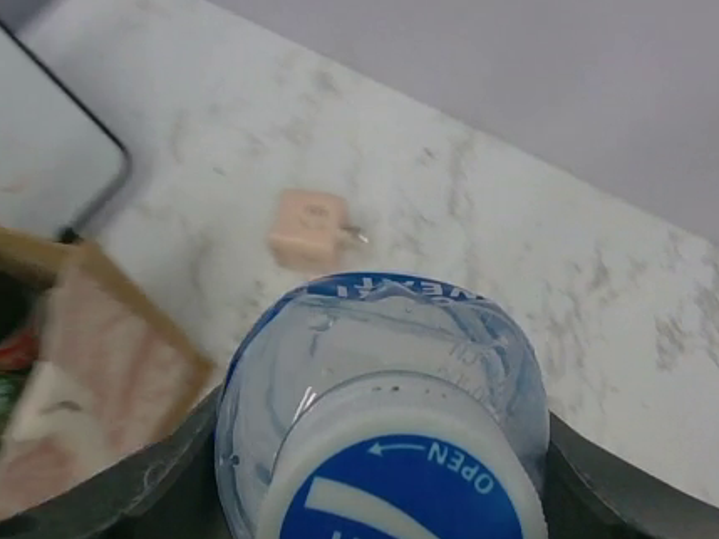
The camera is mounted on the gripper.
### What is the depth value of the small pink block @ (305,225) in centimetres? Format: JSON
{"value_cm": 55.3}

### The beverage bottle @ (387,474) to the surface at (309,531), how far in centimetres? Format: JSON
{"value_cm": 1.2}

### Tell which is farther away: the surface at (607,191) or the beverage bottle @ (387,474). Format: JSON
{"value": "surface at (607,191)"}

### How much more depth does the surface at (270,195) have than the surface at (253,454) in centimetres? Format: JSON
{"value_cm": 52.9}

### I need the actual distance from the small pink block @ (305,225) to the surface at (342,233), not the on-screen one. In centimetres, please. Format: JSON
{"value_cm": 3.2}

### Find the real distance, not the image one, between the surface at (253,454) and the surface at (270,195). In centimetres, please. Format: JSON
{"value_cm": 54.2}

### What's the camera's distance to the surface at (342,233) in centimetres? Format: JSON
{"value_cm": 55.9}

